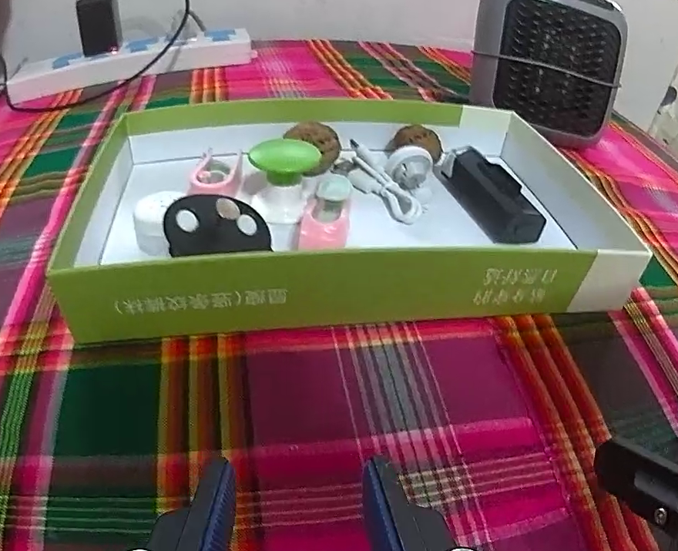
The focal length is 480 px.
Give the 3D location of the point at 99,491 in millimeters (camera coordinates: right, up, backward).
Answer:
(-71, -63, -117)

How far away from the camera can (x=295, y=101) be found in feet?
0.84

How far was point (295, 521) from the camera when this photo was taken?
119 millimetres

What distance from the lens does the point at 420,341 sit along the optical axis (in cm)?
17.4

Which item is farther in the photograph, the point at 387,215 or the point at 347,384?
the point at 387,215

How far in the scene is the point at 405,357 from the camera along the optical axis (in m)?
0.17

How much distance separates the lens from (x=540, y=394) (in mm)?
160

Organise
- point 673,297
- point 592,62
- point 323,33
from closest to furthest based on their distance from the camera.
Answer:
point 673,297
point 592,62
point 323,33

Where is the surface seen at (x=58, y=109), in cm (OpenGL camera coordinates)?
(-24.2, 15.8, -35.1)

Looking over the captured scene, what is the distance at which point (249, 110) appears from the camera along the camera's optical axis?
0.834 ft

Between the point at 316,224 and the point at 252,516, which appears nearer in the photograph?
the point at 252,516

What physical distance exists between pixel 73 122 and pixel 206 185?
0.664 ft

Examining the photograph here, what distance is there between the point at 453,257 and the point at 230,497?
0.342 feet

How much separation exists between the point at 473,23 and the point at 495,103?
0.35 metres

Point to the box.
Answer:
(337, 296)

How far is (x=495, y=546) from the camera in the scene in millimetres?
116

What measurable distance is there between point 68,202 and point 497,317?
226 mm

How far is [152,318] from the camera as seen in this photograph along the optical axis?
153 millimetres
